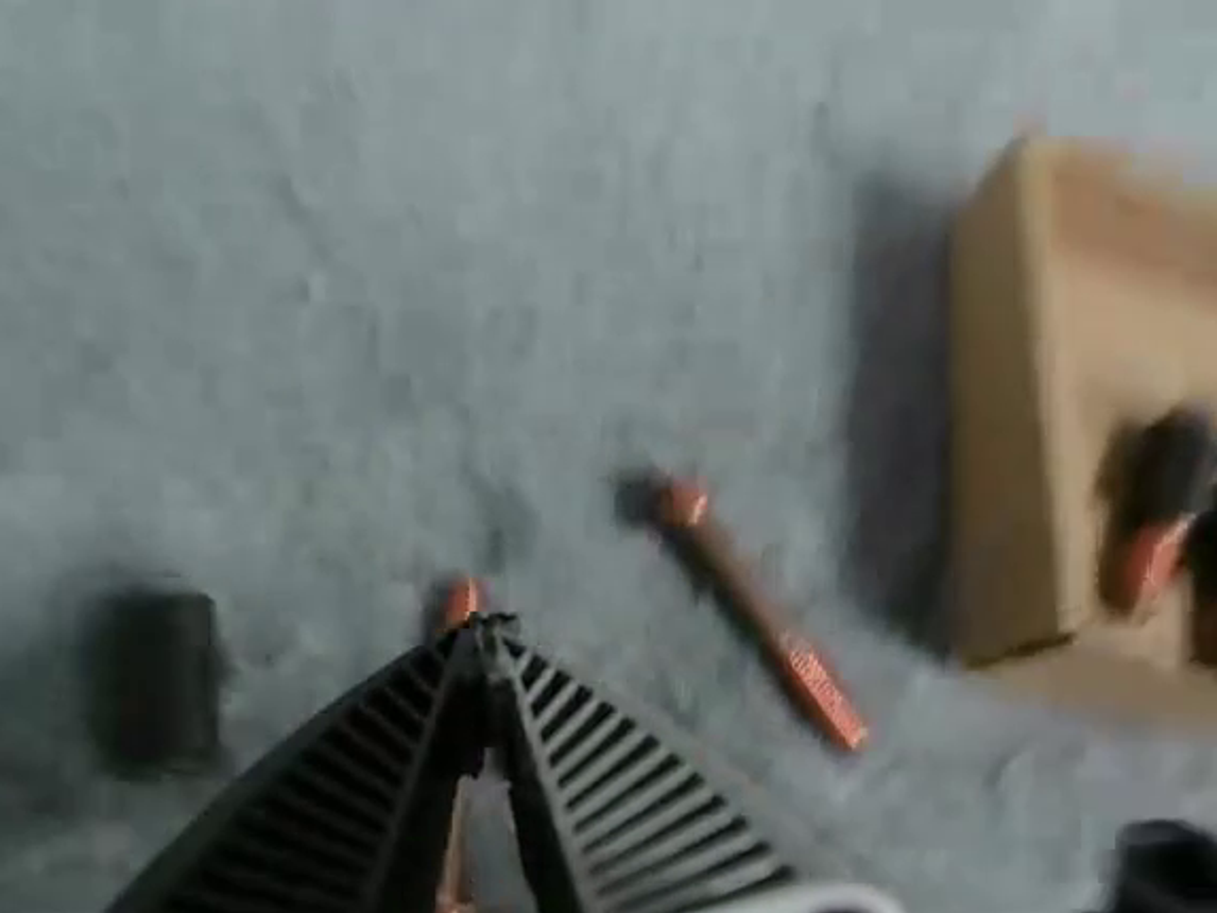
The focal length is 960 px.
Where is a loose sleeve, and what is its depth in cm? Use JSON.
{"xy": [158, 676], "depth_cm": 17.7}
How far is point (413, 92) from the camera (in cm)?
27.3
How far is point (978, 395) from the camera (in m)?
0.250
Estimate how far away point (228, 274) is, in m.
0.233
